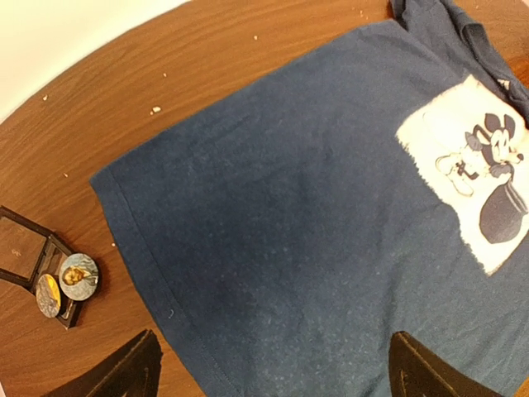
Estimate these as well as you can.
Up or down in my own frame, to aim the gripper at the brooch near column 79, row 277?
In the gripper frame, pointing straight at the brooch near column 79, row 277 requires the gripper to move down.
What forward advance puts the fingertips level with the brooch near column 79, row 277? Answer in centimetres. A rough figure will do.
Looks like 10 centimetres.
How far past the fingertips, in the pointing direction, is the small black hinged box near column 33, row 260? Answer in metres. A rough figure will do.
0.11 metres or so.
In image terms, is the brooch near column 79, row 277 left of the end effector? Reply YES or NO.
YES
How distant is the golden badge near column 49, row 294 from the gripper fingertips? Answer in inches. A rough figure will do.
roughly 10 inches
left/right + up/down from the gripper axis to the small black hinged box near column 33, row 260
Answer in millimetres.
Move the gripper 251 millimetres left and 53 millimetres down.
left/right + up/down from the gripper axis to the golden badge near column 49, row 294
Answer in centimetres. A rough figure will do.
The alignment correction needed for the golden badge near column 49, row 294 in the gripper's frame is 22 centimetres left and 7 centimetres down.
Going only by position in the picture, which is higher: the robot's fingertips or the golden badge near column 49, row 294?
In the picture, the golden badge near column 49, row 294 appears higher than the robot's fingertips.
